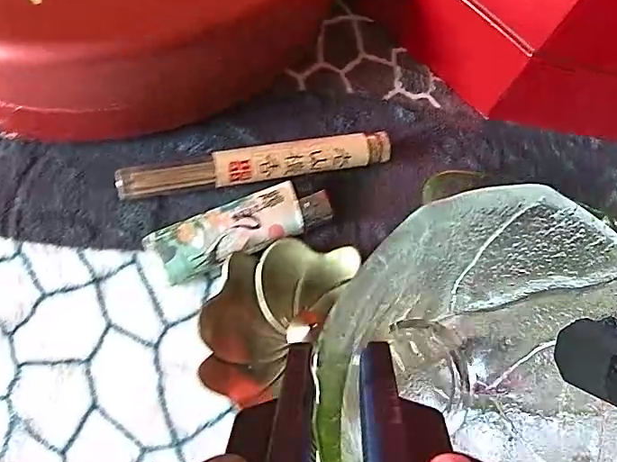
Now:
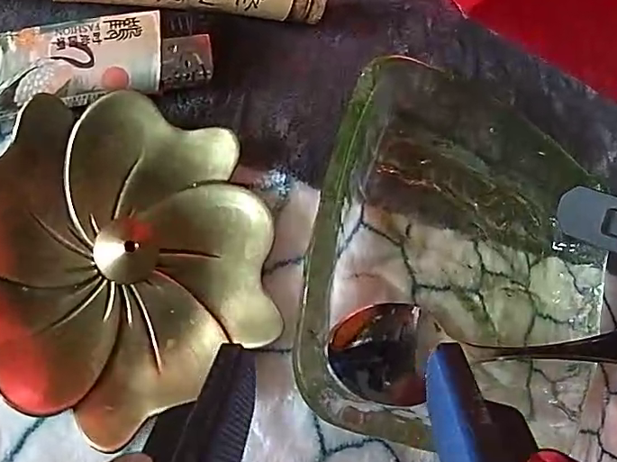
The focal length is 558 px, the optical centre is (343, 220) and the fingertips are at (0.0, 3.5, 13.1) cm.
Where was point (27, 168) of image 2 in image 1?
[236, 297]
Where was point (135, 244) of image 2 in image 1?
[314, 325]
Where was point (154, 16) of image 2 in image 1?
[287, 186]
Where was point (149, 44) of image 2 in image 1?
[290, 205]
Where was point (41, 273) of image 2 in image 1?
[261, 355]
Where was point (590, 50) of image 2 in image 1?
[583, 116]
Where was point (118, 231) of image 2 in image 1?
[300, 320]
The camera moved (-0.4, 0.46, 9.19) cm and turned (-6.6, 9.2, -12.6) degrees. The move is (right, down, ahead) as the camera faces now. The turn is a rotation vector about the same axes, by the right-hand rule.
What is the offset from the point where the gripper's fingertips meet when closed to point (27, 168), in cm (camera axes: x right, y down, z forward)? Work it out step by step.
Same point in image 1: (236, 297)
Lens distortion: too large to triangulate
Estimated depth: about 11.8 cm
Right of the camera: about -7.6 cm
Down from the camera: about -1.2 cm
Offset = (right, down, depth) - fingertips = (-7.6, -1.2, 11.8) - (0.0, 3.5, 13.1) = (-7.6, -4.7, -1.3) cm
Between the fingers? no
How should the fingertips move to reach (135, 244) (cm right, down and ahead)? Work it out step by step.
Same point in image 1: (314, 325)
Lens distortion: too large to triangulate
Estimated depth: about 12.3 cm
Right of the camera: about -4.8 cm
Down from the camera: about 0.5 cm
Offset = (right, down, depth) - fingertips = (-4.8, 0.5, 12.3) - (0.0, 3.5, 13.1) = (-4.8, -3.0, -0.8) cm
Between the fingers? no
